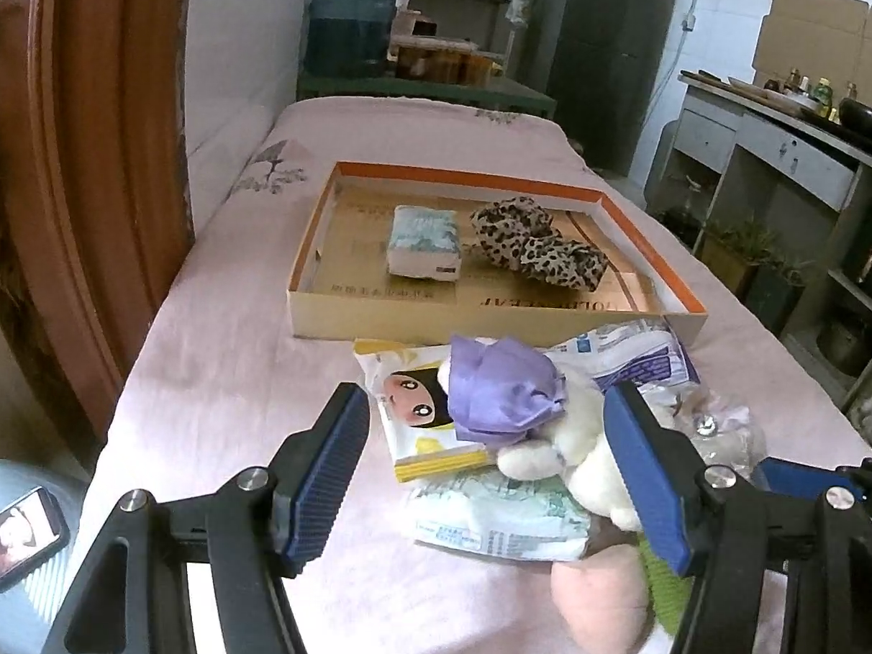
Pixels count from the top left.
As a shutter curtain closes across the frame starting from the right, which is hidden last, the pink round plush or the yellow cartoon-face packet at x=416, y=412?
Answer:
The yellow cartoon-face packet.
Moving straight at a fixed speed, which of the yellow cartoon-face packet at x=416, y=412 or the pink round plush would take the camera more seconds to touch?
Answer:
The yellow cartoon-face packet.
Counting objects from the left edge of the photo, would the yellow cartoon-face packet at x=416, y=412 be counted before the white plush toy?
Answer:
Yes.
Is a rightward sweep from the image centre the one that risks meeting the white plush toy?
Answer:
Yes.
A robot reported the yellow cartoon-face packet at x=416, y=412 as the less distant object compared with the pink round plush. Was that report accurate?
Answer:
No.
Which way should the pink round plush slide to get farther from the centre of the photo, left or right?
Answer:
Right.
